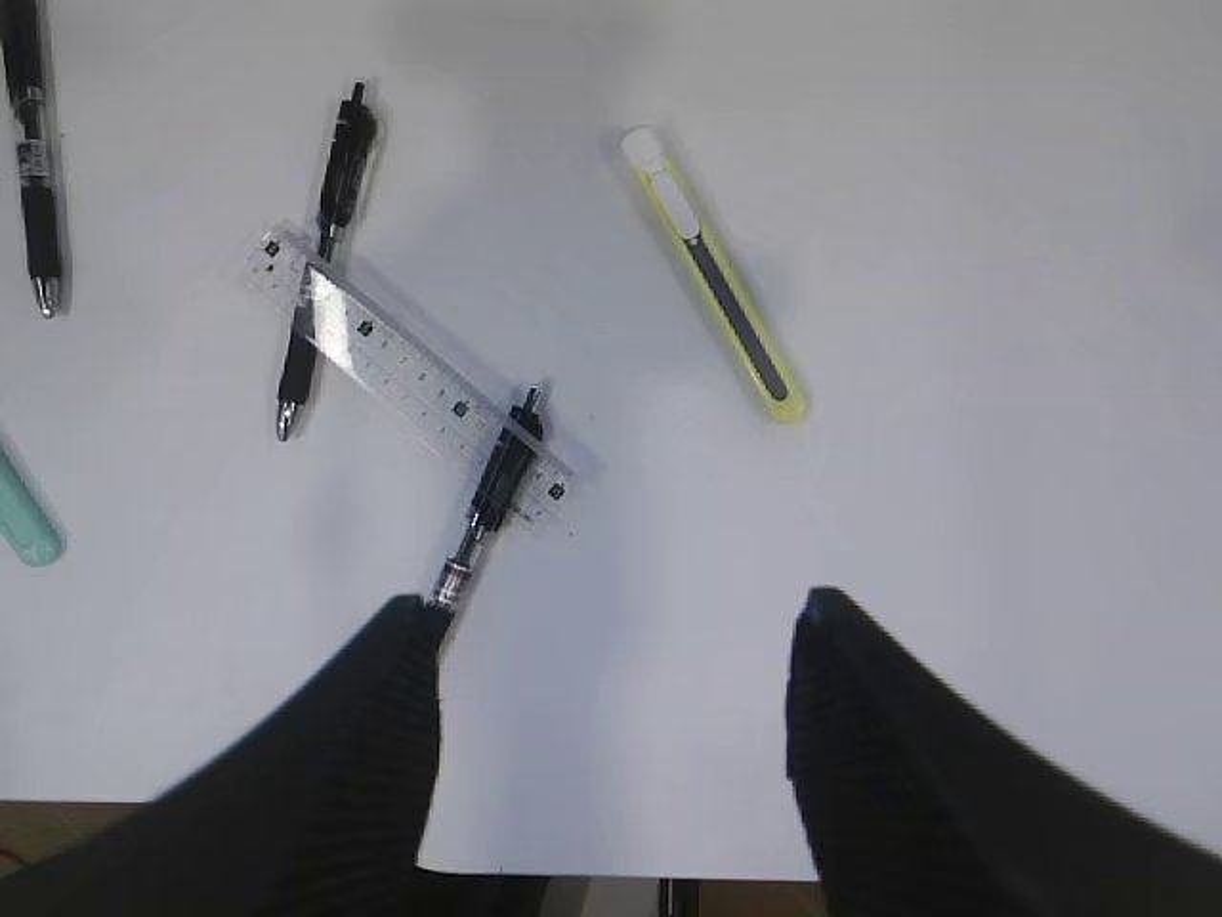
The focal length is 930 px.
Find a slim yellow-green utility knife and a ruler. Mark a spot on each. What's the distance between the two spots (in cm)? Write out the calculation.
Slim yellow-green utility knife: pixel (722, 291), depth ≈ 36.0 cm
Ruler: pixel (371, 344), depth ≈ 37.0 cm
Gap across the image ≈ 13.9 cm
Depth gap = 37.0 − 36.0 = 1.0 cm
Straight-line distance = √(gap across the image² + depth gap²) = √(13.9² + 1.0²) = 13.9 cm
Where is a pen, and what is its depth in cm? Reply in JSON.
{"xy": [354, 125], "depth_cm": 37.5}
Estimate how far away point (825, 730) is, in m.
0.10
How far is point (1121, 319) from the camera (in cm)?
35.3
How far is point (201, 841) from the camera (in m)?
0.07
